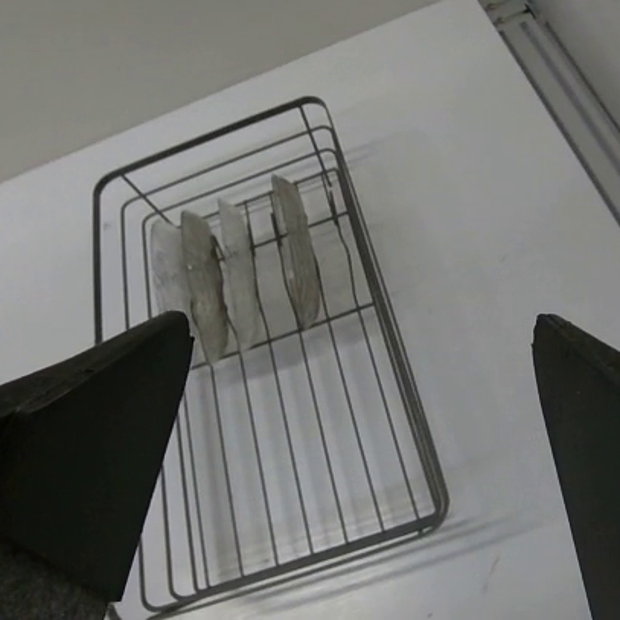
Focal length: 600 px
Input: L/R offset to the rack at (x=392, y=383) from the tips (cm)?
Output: 1.4 cm to the right
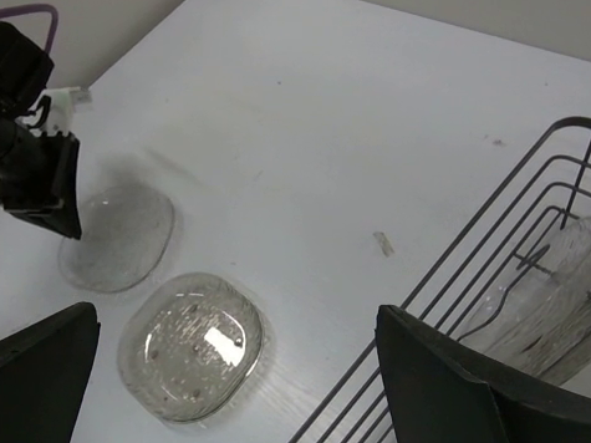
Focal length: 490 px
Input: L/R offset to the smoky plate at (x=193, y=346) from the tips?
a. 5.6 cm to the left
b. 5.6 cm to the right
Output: a. 5.6 cm to the left
